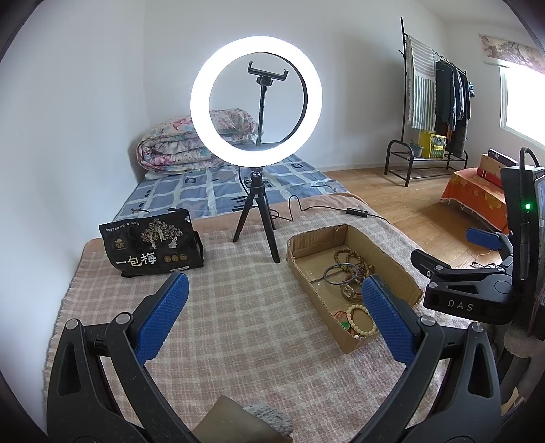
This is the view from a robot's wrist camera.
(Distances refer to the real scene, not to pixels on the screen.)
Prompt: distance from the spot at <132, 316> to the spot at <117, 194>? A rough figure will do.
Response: 100 centimetres

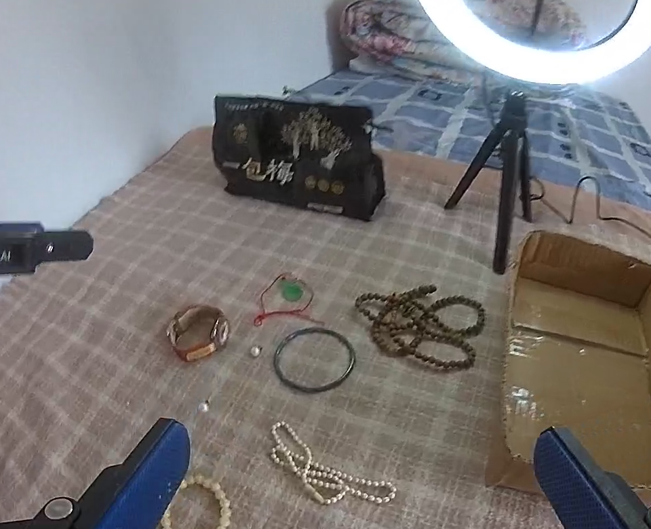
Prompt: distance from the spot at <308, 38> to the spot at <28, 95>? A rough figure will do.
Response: 83 centimetres

